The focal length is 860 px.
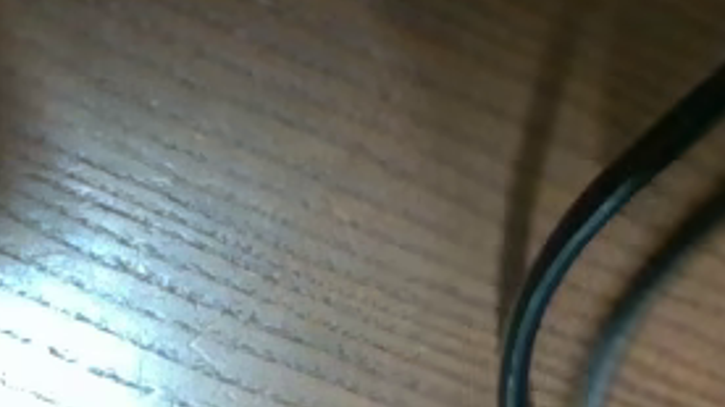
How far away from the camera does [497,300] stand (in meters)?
0.140

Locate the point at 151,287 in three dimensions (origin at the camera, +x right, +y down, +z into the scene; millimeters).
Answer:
(-32, 13, 128)

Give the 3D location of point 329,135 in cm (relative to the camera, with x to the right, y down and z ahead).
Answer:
(-0.5, -1.0, 12.5)

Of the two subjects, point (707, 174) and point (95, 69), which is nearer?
point (95, 69)

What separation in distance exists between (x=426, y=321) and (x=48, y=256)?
60mm

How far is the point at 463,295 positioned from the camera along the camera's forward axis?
0.139 meters

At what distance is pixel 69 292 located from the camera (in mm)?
125

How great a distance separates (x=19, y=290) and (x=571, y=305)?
0.087 metres

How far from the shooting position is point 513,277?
139mm

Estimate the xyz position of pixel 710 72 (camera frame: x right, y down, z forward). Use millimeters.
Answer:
(51, -19, 133)

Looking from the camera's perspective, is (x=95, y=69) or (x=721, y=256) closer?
(x=95, y=69)

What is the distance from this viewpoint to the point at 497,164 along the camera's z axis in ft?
0.431

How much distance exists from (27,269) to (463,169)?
6.7 cm

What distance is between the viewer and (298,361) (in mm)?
137

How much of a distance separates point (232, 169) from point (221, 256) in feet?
0.046

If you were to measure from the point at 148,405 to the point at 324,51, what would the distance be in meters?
0.063

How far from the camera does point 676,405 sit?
15.4 cm

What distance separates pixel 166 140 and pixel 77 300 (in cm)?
2.9

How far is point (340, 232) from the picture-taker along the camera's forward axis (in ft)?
0.428

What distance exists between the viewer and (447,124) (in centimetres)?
12.8

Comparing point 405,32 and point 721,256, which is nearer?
point 405,32
